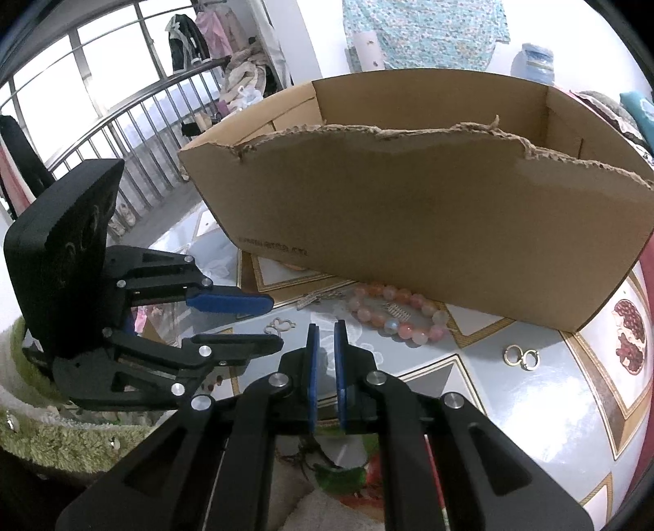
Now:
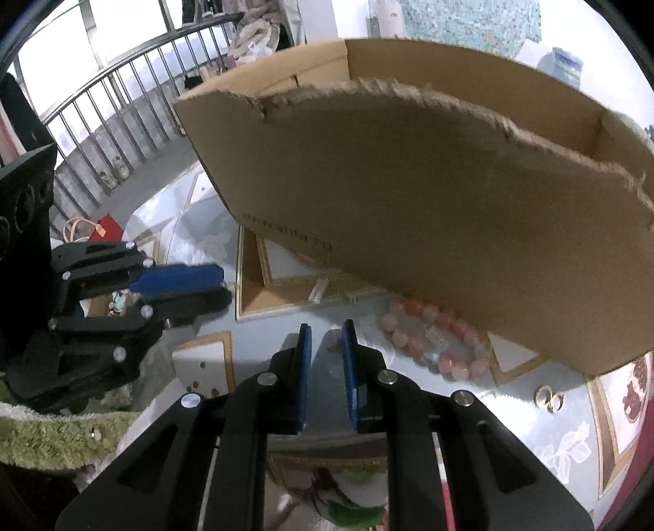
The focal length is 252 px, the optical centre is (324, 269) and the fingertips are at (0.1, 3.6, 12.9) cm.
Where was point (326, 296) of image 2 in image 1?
[306, 293]
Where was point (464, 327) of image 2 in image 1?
[421, 300]
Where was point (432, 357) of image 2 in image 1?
[391, 325]
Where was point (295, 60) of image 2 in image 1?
[270, 109]
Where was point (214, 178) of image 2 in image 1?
[216, 212]
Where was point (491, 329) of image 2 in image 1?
[448, 301]
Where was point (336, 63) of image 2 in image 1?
[306, 105]
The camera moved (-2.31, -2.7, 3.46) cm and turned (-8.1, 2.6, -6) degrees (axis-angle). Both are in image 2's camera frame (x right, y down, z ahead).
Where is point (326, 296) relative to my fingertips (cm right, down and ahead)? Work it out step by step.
Same point in image 1: (306, 293)
Lens distortion: small
With the camera's turn undone = (306, 293) rotated by (8.1, -2.6, 6) degrees = (294, 255)
Disparity in y = 255 - 296 = -41 px
Pixels from centre = 255 - 269 = -14 px
Depth = (focal length * move down - pixels from centre * move ahead) / disparity = (252 * (-2.7) - (-14) * 3.46) / (-41) = (-680.4 - (-48.44)) / (-41) = -631.96 / (-41) = 15.4 cm
Right of the camera = (x - centre x) * depth / focal length = (326 - 324) * 15.4 / 252 = 0.1 cm
Down from the camera = (y - centre y) * depth / focal length = (296 - 269) * 15.4 / 252 = 1.7 cm
From the fingertips = (right, down, depth) - fingertips = (0.1, 1.7, 15.4) - (0.1, 3.6, 12.9) = (0.0, -1.9, 2.5) cm
Would the fingertips close on that exact spot? no
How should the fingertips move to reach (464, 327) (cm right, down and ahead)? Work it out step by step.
Same point in image 1: (421, 300)
Lens distortion: too large to triangulate
Depth by eye: about 11.7 cm
Right of the camera: about 7.5 cm
Down from the camera: about 3.1 cm
From the fingertips = (right, down, depth) - fingertips = (7.5, 3.1, 11.7) - (0.1, 3.6, 12.9) = (7.4, -0.5, -1.2) cm
Would the fingertips close on that exact spot? no
